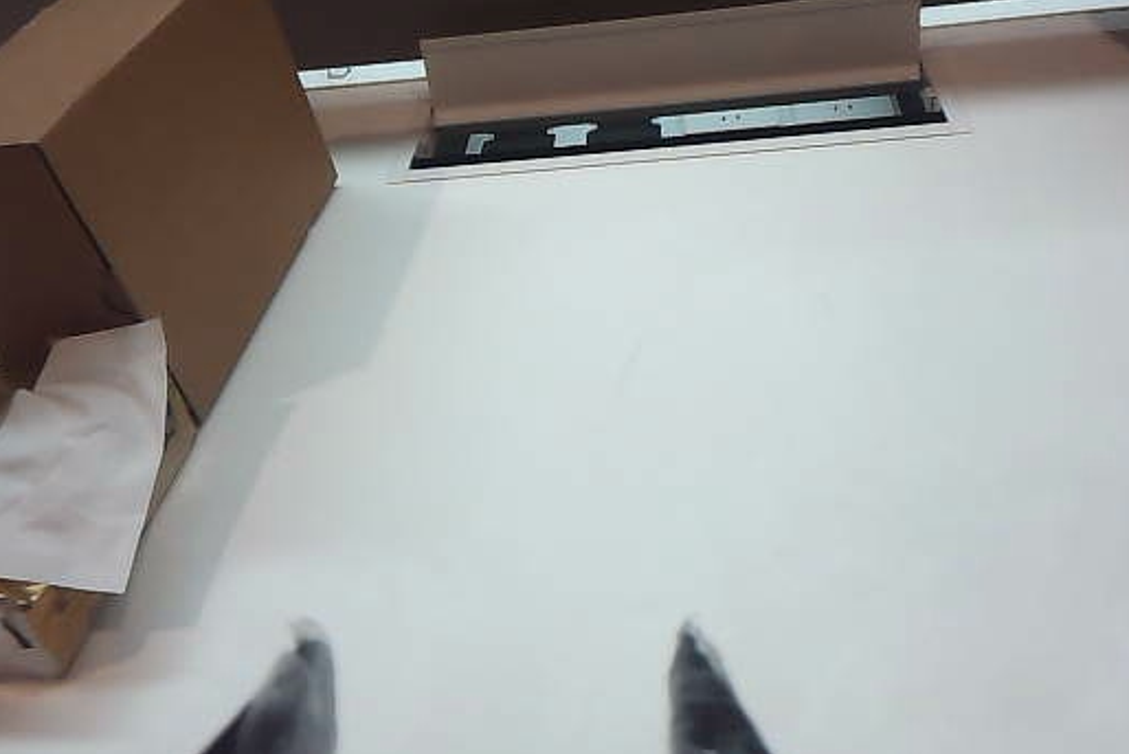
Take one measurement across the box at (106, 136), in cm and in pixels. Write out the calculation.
Physical size ≈ 19.7 cm
Endpoints: (24, 28), (253, 329)
Size in pixels = sqrt((253 - 24)^2 + (329 - 28)^2) = 378 px
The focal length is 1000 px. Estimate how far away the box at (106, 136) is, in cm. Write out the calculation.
Distance = focal length * physical size / size in pixels = 1000 * 19.7 / 378 = 52.1 cm
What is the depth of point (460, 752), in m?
0.368
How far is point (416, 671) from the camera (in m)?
0.396
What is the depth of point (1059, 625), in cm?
37.7
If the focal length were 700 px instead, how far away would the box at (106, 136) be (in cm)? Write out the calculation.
Distance = focal length * physical size / size in pixels = 700 * 19.7 / 378 = 36.5 cm
